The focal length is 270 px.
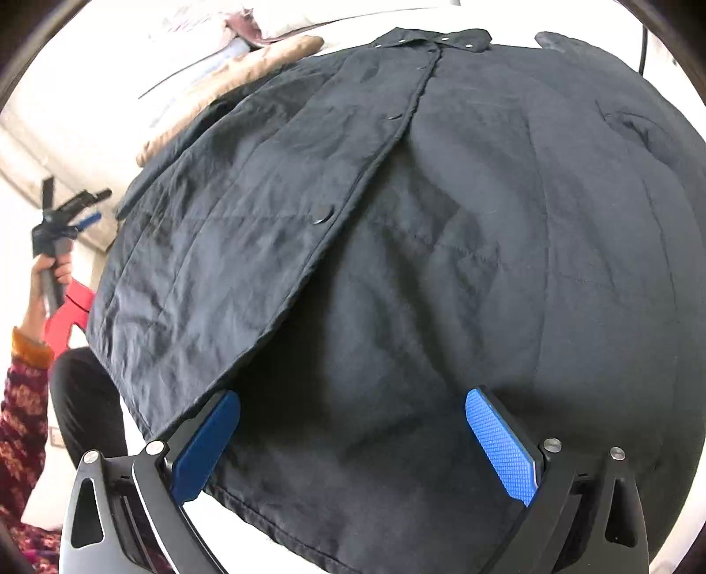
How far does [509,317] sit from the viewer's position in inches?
4.57

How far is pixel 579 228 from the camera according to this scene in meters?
0.113

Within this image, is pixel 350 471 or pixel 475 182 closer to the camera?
pixel 350 471

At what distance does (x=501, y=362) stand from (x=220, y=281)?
166 millimetres

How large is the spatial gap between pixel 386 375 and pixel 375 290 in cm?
4.1

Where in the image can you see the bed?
(88, 133)

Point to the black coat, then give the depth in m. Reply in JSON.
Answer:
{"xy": [397, 247], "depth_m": 0.139}

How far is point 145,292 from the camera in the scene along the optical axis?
184 millimetres

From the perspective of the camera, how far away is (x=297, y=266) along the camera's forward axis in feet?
0.475

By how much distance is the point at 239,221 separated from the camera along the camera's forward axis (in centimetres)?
17.4

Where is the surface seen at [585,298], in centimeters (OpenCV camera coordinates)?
(11.7, -0.6, 10.2)

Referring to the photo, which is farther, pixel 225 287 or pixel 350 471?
pixel 225 287

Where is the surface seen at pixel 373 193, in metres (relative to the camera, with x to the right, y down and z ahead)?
(0.011, -0.069, 0.152)

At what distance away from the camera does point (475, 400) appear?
0.098 metres

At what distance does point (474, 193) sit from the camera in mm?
142

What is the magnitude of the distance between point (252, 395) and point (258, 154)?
0.192 m

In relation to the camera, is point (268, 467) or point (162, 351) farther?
point (162, 351)

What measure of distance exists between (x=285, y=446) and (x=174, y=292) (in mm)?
140

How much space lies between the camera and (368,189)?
0.153m
